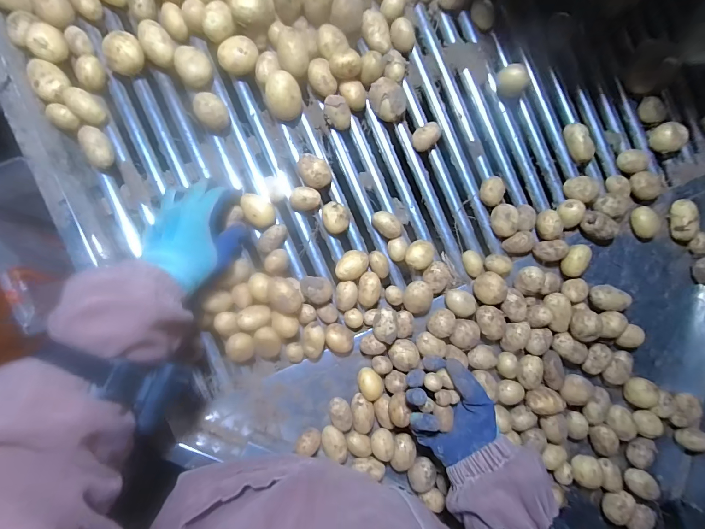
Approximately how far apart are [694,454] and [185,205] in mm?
783

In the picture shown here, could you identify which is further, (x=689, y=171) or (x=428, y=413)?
(x=689, y=171)

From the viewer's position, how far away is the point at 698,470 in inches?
18.85

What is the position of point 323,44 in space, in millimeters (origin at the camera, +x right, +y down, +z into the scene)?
(-38, -287, 436)

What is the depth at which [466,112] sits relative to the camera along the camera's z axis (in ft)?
1.608

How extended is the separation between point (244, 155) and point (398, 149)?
0.219 meters

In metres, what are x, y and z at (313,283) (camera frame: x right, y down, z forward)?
(-0.051, 0.024, 0.429)

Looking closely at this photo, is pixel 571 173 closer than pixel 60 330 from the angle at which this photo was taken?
No

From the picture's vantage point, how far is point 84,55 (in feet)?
1.343

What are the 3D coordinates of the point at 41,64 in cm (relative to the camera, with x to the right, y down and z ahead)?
(-37.7, -24.3, 40.4)

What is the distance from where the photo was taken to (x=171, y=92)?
455mm

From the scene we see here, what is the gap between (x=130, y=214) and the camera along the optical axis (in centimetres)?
46.3

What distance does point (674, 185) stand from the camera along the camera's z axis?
50.5 centimetres

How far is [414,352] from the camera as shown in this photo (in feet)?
1.469

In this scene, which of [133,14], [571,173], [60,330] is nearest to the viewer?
[60,330]

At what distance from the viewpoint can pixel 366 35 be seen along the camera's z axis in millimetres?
452

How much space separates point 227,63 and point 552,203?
19.57 inches

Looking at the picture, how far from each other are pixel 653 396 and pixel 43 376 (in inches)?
28.11

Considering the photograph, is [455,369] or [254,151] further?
[254,151]

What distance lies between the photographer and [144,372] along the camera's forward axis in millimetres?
317

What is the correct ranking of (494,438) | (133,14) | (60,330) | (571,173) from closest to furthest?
1. (60,330)
2. (494,438)
3. (133,14)
4. (571,173)

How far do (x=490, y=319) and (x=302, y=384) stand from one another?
0.274m

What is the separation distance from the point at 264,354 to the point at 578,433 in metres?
0.453
